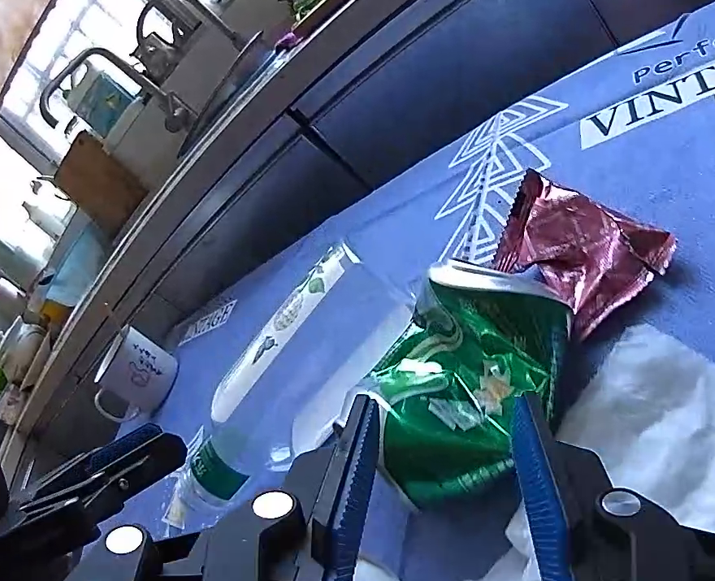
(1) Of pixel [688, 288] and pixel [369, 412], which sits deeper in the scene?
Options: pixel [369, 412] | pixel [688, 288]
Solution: pixel [688, 288]
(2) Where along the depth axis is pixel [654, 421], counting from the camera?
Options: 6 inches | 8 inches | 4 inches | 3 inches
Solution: 6 inches
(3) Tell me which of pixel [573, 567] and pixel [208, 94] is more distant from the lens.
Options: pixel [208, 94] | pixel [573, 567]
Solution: pixel [208, 94]
